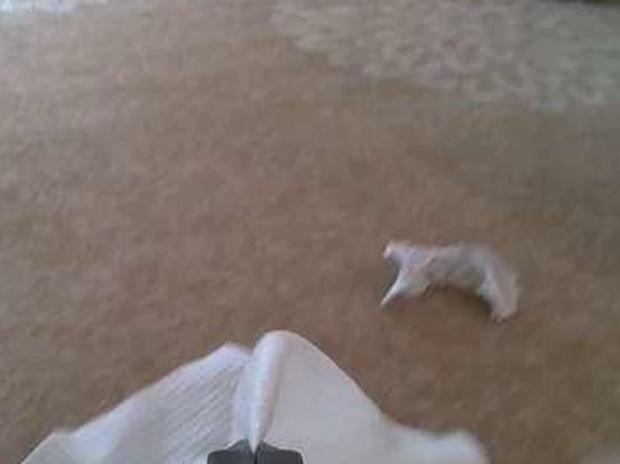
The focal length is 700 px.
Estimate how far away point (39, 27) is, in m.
0.699
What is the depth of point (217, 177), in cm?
45.8
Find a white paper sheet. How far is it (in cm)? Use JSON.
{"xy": [192, 438], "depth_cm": 27.5}
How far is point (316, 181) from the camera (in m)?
0.461
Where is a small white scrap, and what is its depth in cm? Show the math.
Pixel: (456, 273)
Endpoints: (395, 270), (518, 286)
Size in pixels = sqrt((518 - 395)^2 + (286 - 270)^2) = 124 px
Physical size: about 6.3 cm
Depth = focal length * physical size / size in pixels = 700 * 6.3 / 124 = 35.6 cm
